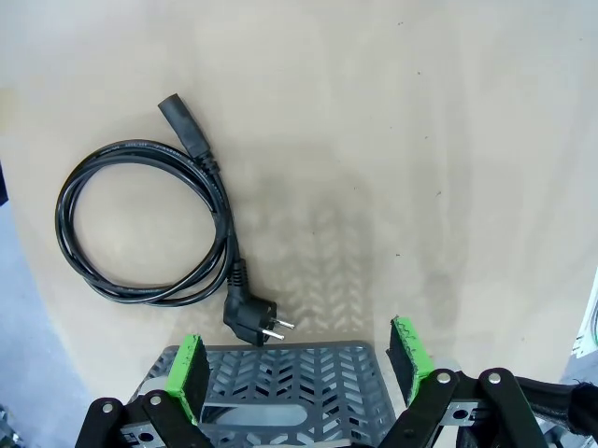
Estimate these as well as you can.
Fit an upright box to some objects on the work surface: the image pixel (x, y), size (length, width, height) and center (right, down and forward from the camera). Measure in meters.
black power cable: [252, 319], [0.183, 0.168, 0.033], [-0.124, 0.020, 0.240] m

